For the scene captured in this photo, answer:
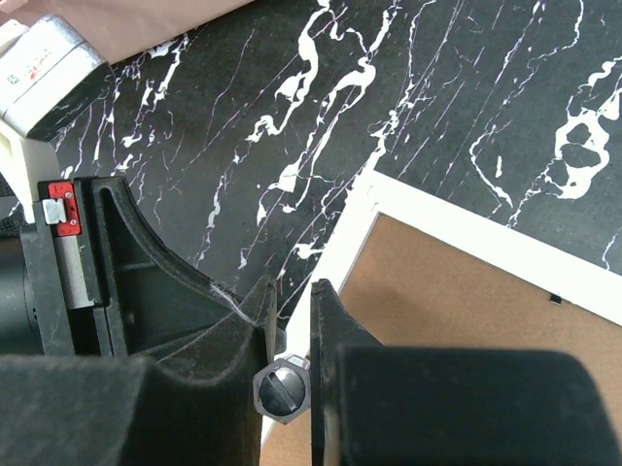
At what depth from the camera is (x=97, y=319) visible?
0.556 ft

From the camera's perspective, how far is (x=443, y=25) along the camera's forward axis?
23.4 cm

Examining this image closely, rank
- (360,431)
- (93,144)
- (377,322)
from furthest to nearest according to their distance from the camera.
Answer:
(93,144) → (377,322) → (360,431)

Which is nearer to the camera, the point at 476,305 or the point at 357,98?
the point at 476,305

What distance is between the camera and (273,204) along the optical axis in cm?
27.2

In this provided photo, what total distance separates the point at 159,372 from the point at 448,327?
18.1 cm

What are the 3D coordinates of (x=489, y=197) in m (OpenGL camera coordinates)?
(0.090, 0.018, -0.212)

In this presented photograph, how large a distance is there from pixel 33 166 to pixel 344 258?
0.140 m

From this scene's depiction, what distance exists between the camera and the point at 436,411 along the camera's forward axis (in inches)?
1.21

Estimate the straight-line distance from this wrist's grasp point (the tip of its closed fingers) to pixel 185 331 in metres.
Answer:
0.073

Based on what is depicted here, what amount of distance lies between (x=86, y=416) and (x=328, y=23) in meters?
0.283

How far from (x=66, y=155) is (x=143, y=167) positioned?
10.4 cm

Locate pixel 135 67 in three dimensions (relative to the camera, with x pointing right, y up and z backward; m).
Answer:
(-0.146, 0.138, -0.353)

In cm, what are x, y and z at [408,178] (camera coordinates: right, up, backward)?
(5.4, 3.0, -23.3)

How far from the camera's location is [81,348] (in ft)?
0.537

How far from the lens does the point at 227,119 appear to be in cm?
29.9

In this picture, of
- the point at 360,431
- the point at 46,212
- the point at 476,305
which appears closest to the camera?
the point at 360,431

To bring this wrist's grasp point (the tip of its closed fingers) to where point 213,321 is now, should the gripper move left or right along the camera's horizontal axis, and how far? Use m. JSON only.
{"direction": "left", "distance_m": 0.040}

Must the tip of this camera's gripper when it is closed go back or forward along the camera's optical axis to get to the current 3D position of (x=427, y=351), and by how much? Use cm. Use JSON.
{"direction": "back", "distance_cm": 11.5}

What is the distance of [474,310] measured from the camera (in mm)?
190

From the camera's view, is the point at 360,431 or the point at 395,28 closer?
the point at 360,431

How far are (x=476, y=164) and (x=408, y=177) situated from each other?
0.118ft

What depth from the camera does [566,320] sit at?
0.566 feet

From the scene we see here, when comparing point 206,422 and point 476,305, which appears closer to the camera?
point 206,422

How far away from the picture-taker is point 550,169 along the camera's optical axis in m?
0.200

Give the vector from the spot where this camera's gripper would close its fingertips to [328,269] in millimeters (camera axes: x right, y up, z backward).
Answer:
(15, 0, -72)

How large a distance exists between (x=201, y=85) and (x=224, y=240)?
0.120 m
